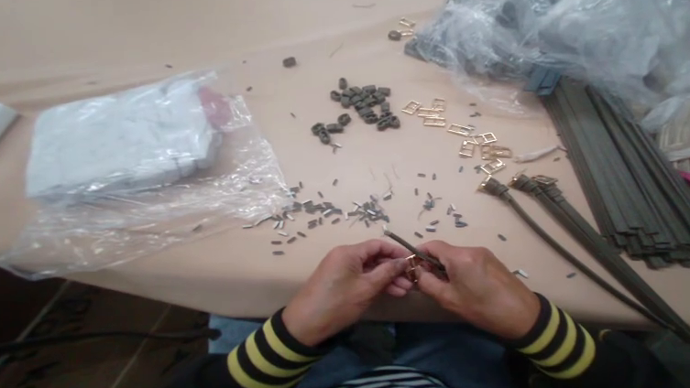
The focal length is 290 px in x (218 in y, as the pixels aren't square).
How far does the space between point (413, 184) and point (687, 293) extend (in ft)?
1.02

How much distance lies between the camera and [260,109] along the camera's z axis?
0.41 meters

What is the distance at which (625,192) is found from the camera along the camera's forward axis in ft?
0.90

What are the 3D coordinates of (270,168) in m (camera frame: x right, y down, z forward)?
(-0.084, -0.042, 0.364)

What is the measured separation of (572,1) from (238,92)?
47.5 cm

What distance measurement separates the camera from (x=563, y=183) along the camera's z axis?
313 mm

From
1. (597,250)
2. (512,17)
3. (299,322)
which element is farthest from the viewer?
(512,17)

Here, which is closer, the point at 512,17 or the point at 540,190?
the point at 540,190

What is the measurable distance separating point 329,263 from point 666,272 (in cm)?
34.3

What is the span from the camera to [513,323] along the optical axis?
0.616ft

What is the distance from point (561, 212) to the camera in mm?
289

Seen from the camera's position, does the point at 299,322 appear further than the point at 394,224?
No

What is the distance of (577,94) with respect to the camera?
0.34 metres

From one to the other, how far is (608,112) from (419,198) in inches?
11.71

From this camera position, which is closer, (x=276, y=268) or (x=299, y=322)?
(x=299, y=322)

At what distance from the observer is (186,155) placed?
34.0 centimetres

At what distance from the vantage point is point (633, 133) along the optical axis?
0.958 feet

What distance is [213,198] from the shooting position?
35.1cm

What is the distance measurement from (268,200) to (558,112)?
0.41 metres

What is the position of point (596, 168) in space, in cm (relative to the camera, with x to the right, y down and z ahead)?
(30.0, -3.8, 29.5)

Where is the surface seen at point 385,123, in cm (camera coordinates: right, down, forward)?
(5.5, -12.4, 36.8)

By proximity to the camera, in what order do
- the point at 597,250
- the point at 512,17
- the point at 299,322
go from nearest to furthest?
the point at 299,322 → the point at 597,250 → the point at 512,17

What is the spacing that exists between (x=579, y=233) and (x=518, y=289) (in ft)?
0.50
